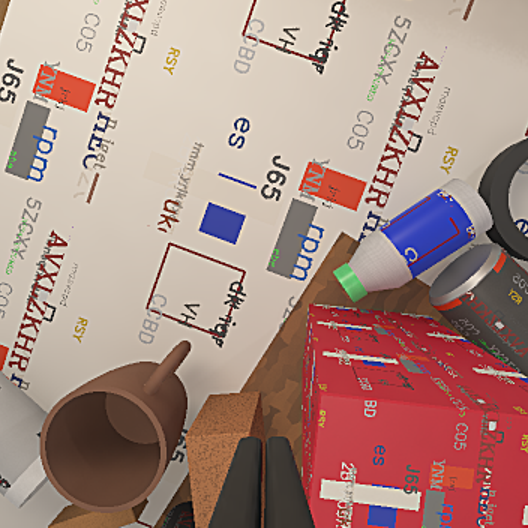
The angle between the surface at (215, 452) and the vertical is 90°.
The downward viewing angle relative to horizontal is 84°.
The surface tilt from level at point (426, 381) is 90°.
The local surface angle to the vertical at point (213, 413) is 0°.
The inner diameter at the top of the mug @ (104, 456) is 3.3 inches.
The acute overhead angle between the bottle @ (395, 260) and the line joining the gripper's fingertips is 33°.
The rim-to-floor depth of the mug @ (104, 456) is 3.0 inches.
